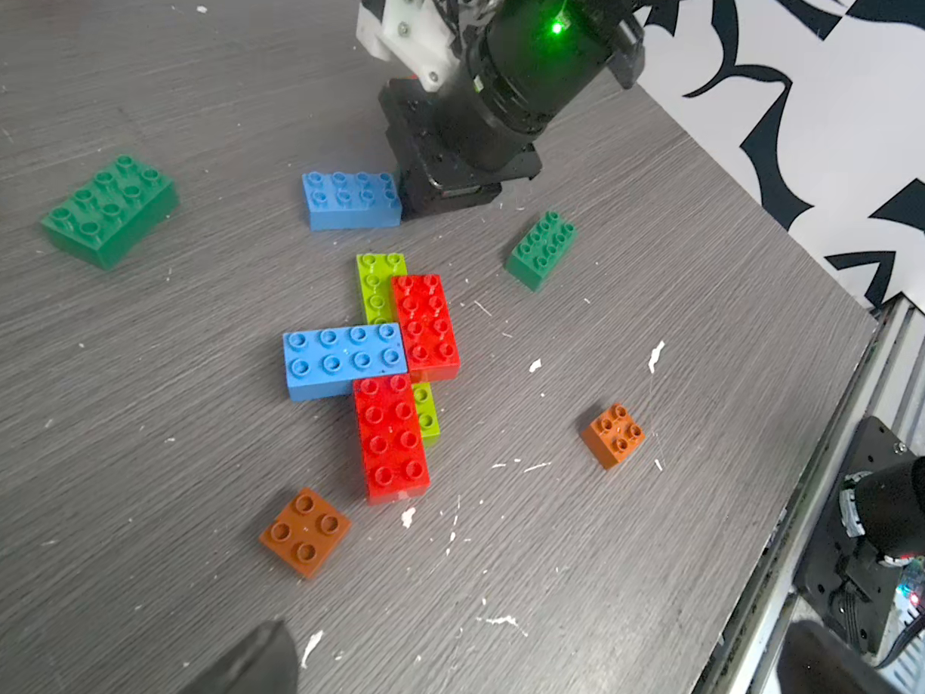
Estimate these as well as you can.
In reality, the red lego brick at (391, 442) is 0.032 m wide.
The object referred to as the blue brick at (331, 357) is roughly 0.064 m long.
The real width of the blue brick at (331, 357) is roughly 0.036 m.
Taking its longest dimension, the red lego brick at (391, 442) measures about 0.066 m.
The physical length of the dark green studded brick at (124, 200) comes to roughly 0.066 m.
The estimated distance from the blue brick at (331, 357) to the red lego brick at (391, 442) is 0.057 m.
